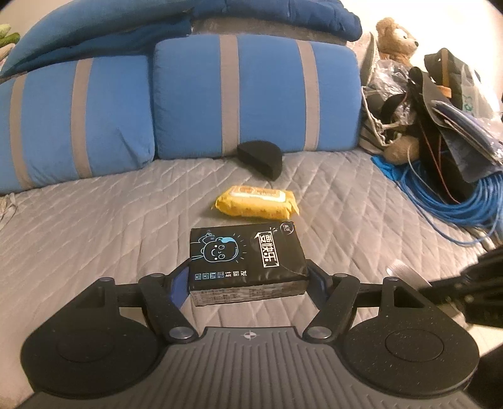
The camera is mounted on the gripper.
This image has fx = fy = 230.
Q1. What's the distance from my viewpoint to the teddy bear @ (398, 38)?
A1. 62 centimeters.

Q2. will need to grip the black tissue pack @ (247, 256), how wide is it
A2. 7 centimeters.

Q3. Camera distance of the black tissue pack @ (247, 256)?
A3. 13 centimeters.

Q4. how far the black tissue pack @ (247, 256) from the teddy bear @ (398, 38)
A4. 107 centimeters.

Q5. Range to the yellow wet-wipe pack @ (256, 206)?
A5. 38 centimeters.

